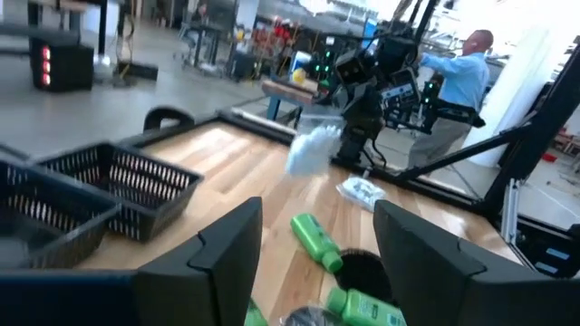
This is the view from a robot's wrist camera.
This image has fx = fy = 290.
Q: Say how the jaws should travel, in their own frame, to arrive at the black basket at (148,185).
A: Left 0.210 m, down 0.108 m, forward 0.275 m.
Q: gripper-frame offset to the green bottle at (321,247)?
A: Right 0.027 m, down 0.173 m, forward 0.223 m.
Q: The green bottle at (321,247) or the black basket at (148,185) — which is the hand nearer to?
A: The green bottle.
